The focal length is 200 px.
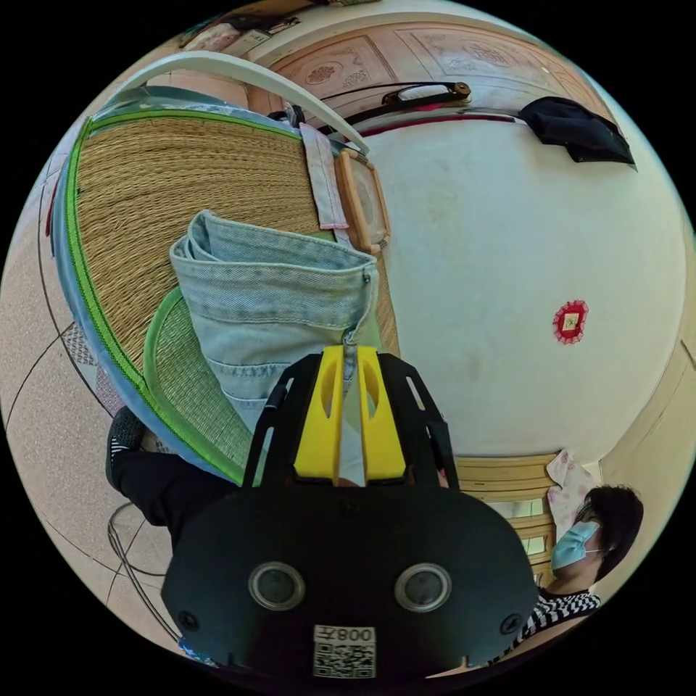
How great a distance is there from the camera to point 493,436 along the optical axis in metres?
1.52

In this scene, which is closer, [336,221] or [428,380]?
[336,221]

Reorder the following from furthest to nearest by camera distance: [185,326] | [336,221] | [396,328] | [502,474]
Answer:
1. [502,474]
2. [396,328]
3. [336,221]
4. [185,326]

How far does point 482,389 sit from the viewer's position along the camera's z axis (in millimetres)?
1259

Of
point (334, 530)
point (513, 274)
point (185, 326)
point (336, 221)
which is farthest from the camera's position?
point (513, 274)

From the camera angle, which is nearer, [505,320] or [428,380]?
[505,320]

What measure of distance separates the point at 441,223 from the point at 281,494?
1067mm

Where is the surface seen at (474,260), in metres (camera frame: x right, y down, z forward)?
(0.594, -0.454, 0.818)

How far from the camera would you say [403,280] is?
3.313 ft

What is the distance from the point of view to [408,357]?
50.99 inches

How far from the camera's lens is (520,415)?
4.188 ft

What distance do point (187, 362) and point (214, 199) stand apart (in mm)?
236

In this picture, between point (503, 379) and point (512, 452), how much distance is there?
1152 millimetres

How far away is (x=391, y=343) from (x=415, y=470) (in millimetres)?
1066

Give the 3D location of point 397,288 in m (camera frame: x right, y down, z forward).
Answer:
(0.250, -0.356, 1.050)

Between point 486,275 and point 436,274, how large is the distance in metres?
0.26

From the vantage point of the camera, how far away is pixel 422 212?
77.6 centimetres

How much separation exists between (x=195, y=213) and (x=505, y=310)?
1255 millimetres

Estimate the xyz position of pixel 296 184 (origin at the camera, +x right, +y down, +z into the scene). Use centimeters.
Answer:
(-12.7, -39.9, 37.0)

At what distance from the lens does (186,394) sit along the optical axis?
0.651ft

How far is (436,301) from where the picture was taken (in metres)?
1.02

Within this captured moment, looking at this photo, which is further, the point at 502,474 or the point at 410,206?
the point at 502,474

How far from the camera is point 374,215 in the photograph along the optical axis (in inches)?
29.36
